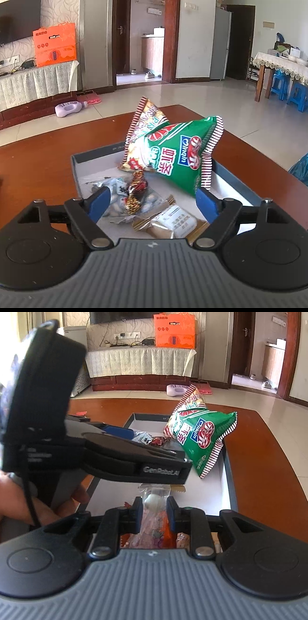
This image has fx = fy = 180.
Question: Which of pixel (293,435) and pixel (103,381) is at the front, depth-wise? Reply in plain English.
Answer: That's pixel (293,435).

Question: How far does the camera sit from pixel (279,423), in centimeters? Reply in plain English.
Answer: Roughly 139 cm from the viewpoint.

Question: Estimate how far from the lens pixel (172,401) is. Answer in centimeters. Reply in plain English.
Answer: Depth: 49 cm.

